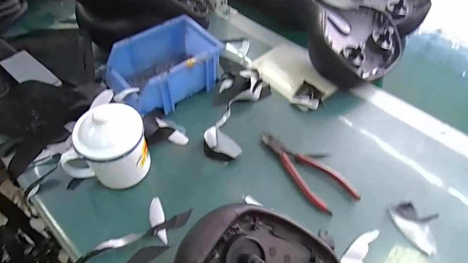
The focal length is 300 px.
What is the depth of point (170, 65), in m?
0.461
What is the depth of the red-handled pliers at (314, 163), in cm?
42.3
